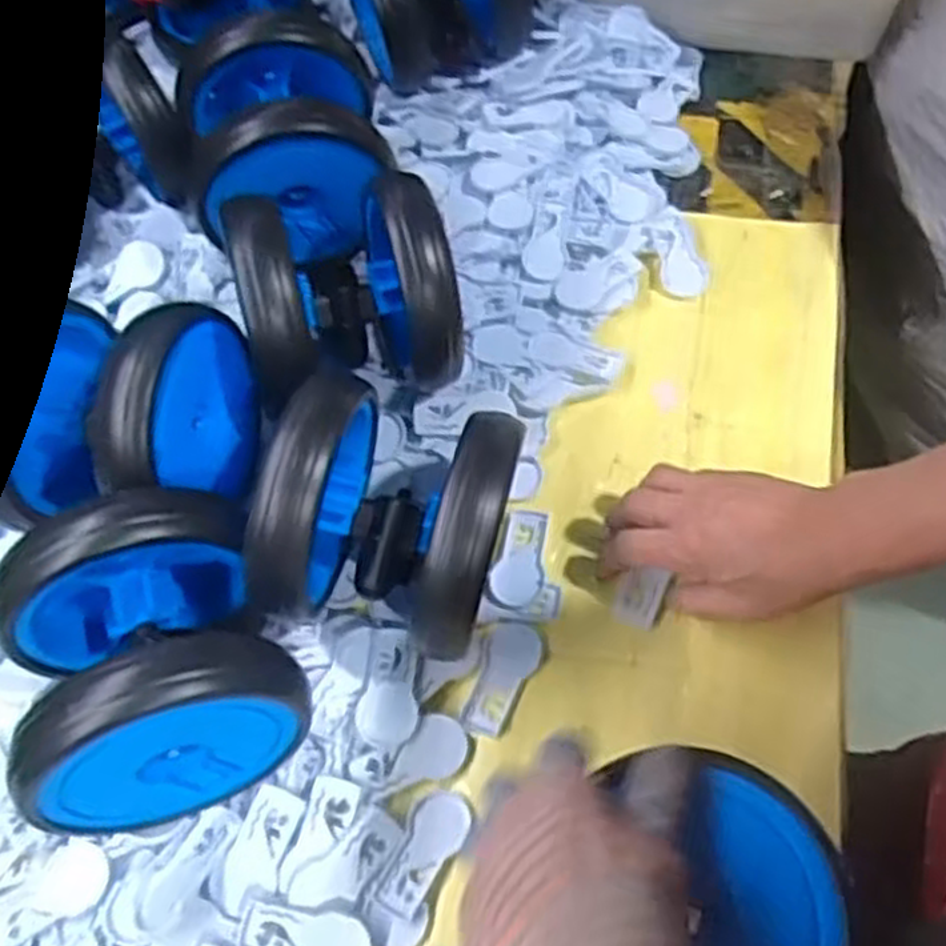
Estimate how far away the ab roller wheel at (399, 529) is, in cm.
54.3
